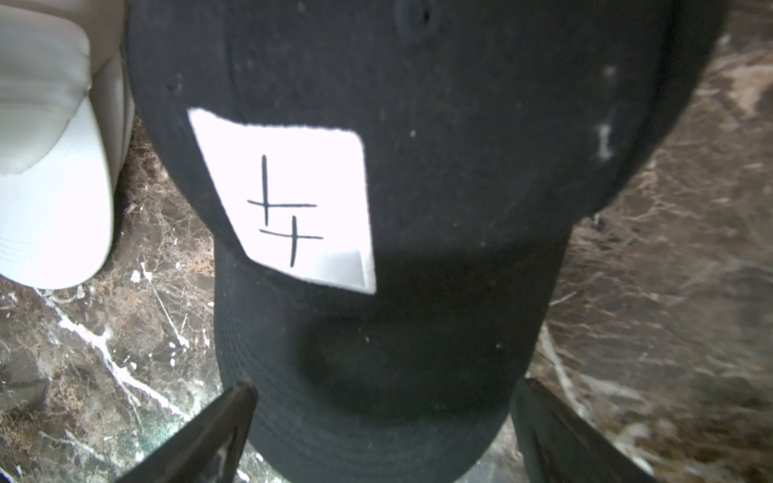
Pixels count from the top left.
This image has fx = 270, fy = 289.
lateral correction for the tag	Left: 25 mm.
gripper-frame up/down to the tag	Up: 71 mm.
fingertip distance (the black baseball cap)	79 mm.
